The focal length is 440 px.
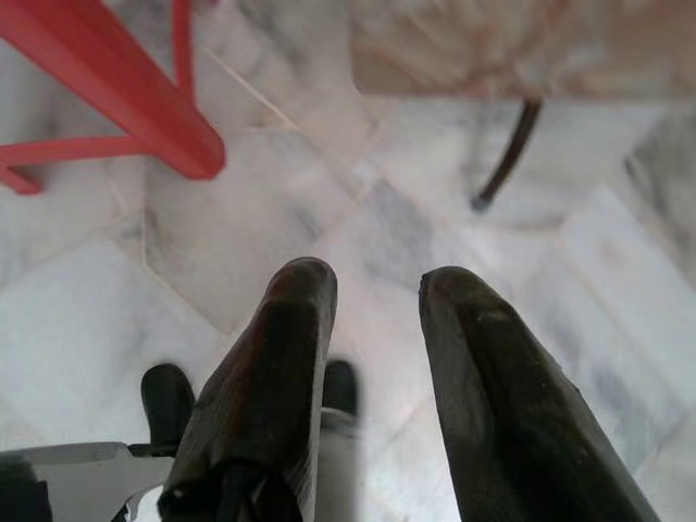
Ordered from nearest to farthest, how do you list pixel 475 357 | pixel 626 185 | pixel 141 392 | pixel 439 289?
pixel 475 357, pixel 439 289, pixel 141 392, pixel 626 185

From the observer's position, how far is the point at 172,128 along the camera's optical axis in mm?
542

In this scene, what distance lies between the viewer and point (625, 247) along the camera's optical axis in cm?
67.5

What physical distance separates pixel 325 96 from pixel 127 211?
0.357m

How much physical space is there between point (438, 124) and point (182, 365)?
21.20 inches

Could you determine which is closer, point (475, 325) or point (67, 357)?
point (475, 325)

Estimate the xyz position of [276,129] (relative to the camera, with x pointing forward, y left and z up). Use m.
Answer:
(0.692, 0.111, 0.199)

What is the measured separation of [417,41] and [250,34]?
0.460 meters

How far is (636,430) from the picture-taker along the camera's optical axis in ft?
2.123

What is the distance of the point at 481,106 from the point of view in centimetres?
69.4

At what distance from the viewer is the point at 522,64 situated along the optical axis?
0.373m

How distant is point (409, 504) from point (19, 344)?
0.630 m

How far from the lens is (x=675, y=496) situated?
2.093ft

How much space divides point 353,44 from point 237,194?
0.382 metres

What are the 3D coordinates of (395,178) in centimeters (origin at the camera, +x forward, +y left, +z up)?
(68.3, -7.4, 12.0)

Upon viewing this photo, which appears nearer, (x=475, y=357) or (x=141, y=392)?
(x=475, y=357)

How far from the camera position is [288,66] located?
27.60 inches

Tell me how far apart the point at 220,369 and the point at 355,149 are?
64.8 centimetres

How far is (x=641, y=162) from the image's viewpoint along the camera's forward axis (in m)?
0.687

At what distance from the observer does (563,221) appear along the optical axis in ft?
2.224

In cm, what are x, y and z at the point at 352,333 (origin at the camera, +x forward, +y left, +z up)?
(66.0, -0.8, -11.5)

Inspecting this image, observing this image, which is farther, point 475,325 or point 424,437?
point 424,437

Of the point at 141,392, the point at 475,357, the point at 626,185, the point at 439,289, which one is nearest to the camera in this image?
the point at 475,357
